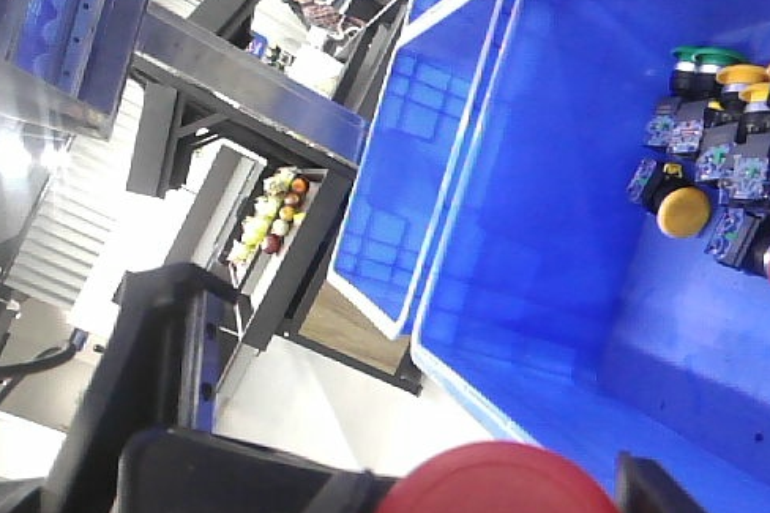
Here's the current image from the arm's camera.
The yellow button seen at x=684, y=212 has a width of 3.6 centimetres.
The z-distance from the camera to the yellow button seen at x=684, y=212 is 53.0 centimetres.
